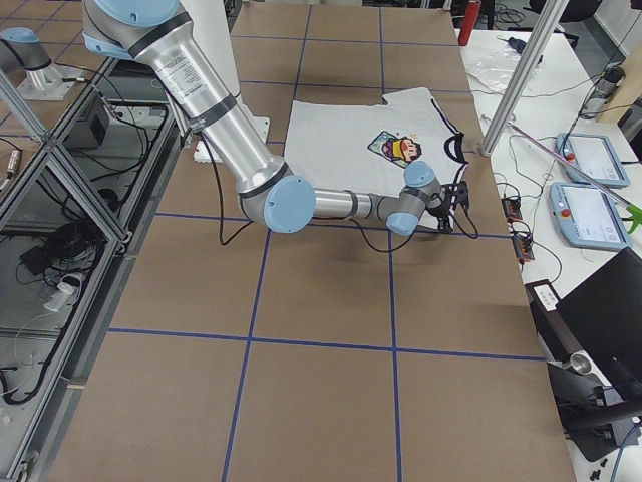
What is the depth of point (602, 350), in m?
0.91
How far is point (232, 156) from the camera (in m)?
0.68
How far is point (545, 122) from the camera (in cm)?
173.0
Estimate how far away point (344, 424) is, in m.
0.90
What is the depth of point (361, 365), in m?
0.98
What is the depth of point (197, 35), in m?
1.09
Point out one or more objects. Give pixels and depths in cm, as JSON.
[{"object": "aluminium frame post", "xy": [549, 17], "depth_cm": 101.8}, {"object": "red cylinder bottle", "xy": [471, 15], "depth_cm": 198.7}, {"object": "white paper in plastic sleeve", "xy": [496, 65], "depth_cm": 197.6}, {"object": "black laptop", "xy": [595, 328], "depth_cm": 90.9}, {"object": "metal reacher grabber tool", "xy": [574, 167], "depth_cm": 148.9}, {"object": "folded dark plaid umbrella", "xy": [513, 42], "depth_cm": 208.5}]
